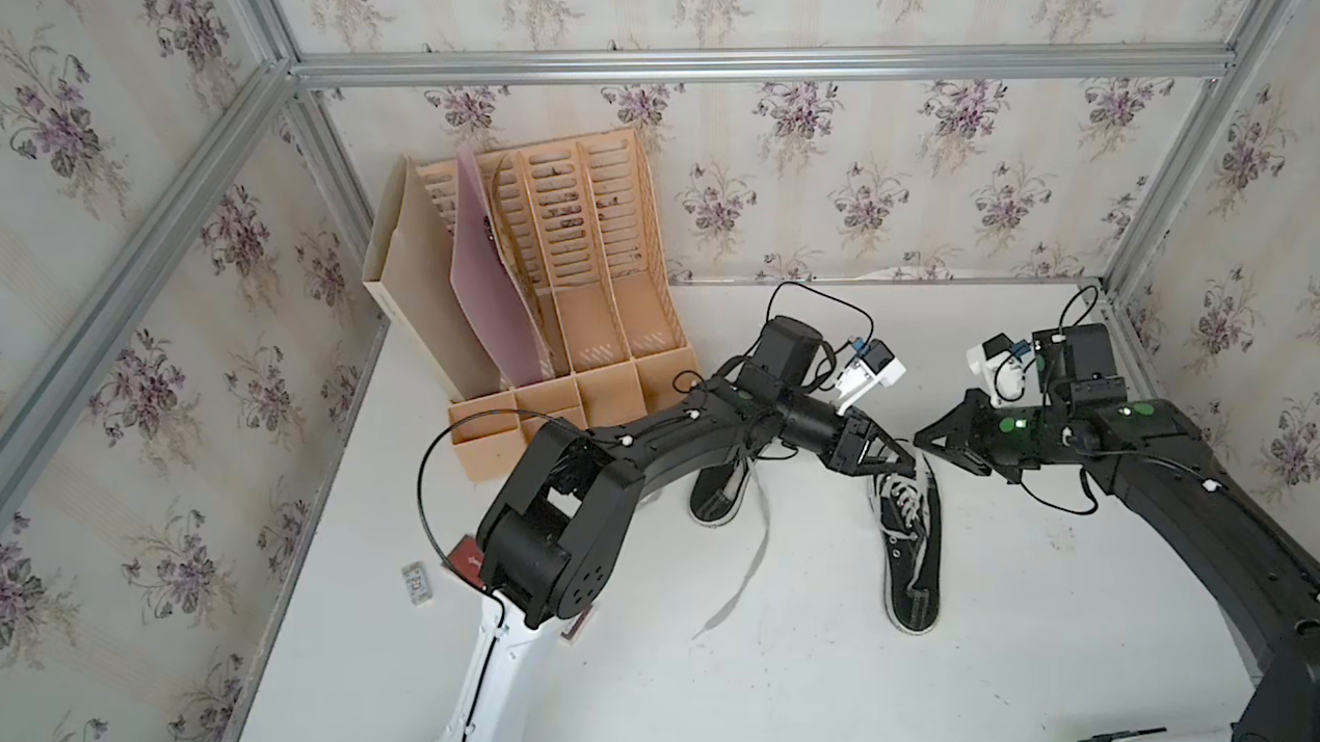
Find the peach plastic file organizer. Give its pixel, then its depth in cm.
(577, 216), 111.5 cm
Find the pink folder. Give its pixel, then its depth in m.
(501, 312), 1.009 m
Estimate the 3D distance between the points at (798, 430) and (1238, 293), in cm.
65.0
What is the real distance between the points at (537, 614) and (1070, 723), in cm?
59.7
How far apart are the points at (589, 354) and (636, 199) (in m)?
0.243
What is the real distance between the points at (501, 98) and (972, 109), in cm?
64.5
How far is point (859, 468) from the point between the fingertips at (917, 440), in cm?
7.6
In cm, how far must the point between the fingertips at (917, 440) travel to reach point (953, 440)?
9.7
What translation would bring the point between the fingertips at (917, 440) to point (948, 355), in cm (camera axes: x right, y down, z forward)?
3.0, -9.3, -1.4
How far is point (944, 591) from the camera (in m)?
0.896
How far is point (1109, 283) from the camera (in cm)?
126.4
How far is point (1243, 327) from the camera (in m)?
0.999
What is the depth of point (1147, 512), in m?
0.569
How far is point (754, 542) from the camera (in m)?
0.945
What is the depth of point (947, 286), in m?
1.259
